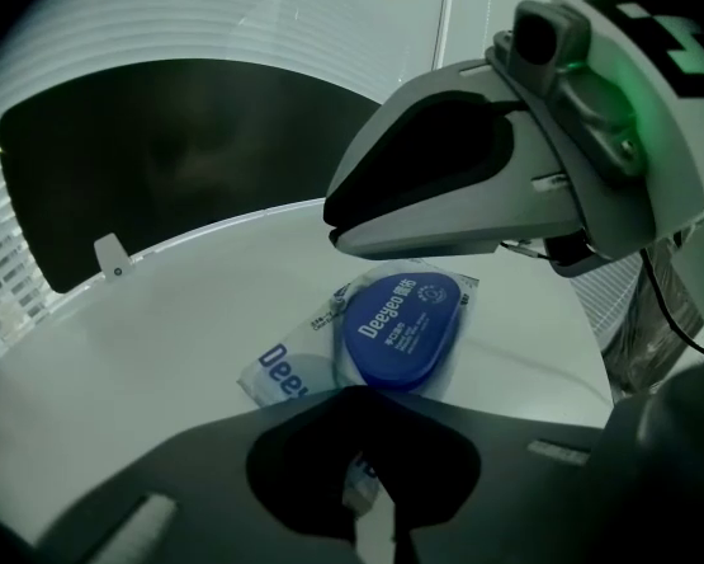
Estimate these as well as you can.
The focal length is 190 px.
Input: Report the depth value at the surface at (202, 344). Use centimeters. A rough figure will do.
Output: about 13 cm
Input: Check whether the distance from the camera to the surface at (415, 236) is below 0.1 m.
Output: yes
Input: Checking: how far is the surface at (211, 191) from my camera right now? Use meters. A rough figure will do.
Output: about 0.24 m
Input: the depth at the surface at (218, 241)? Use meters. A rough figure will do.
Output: about 0.25 m
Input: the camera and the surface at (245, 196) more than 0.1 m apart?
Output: yes
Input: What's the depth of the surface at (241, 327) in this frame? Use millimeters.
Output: about 148 mm
